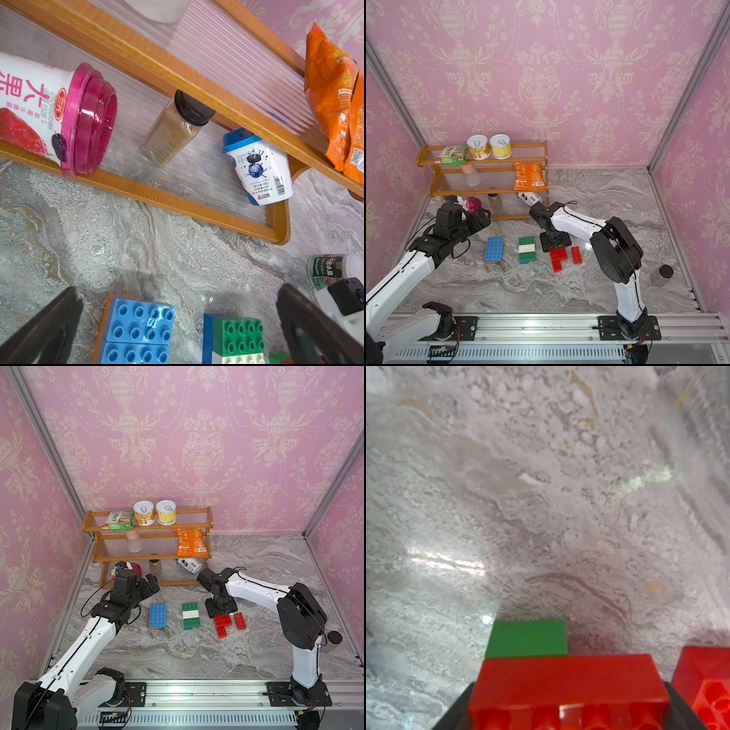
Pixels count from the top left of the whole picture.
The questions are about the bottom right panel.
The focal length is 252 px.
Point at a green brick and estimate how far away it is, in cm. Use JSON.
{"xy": [526, 637], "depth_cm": 10.4}
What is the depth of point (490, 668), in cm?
8.9
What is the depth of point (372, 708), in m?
0.128
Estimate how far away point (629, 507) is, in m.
0.095
